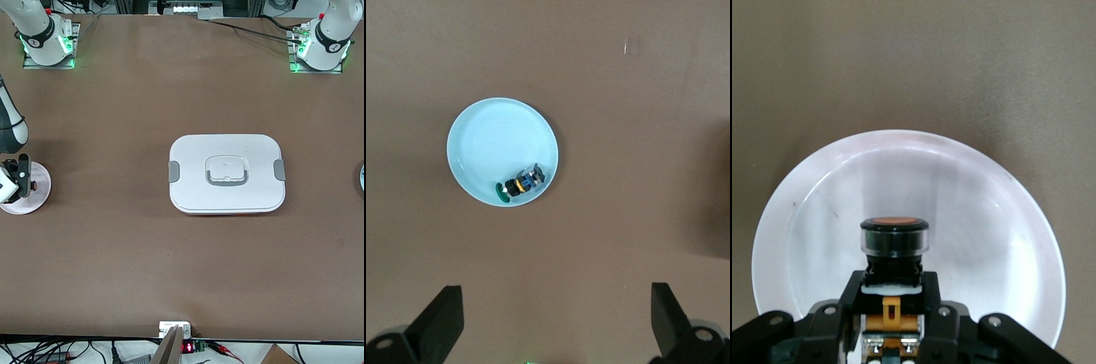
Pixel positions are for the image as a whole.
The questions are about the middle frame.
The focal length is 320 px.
Question: How far must I translate sideways so my jaws align with the green-capped switch @ <521, 184> (inches)? Round it.
Answer: left: 3

Question: what in-plane offset gets the end effector aligned with the light blue plate @ <478, 145> in the wrist cam view
Report lengths in inches. Round it.
Answer: left: 6, up: 3

Question: the depth at the light blue plate @ <478, 145> (inches)? Round it. Leave out the unit.
Answer: 21

Question: How far forward until the jaws are level with the green-capped switch @ <521, 184> (inches)? Round it. Leave out the unit.
Answer: 14

